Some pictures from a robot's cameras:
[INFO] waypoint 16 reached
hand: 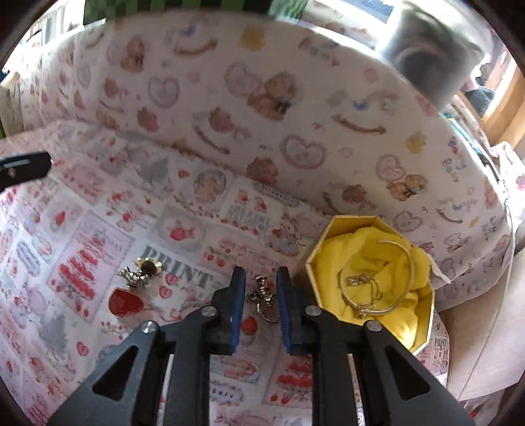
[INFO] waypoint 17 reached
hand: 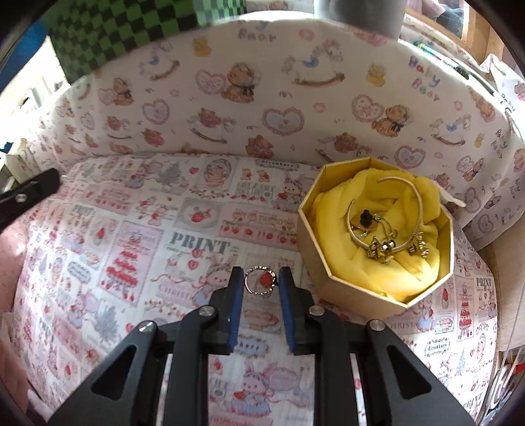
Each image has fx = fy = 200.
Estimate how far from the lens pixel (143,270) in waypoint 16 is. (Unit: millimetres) 114
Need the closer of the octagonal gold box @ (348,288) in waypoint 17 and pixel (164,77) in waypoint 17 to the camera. octagonal gold box @ (348,288) in waypoint 17
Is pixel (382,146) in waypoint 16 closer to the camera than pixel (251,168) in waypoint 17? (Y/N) Y
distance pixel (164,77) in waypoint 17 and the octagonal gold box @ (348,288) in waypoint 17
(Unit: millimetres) 217
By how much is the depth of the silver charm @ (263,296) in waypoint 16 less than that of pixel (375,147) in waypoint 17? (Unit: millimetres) 28
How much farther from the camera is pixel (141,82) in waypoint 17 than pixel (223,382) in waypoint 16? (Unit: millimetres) 43
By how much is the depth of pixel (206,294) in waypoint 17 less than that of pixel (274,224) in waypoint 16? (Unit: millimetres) 32
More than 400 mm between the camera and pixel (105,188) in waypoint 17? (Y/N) N
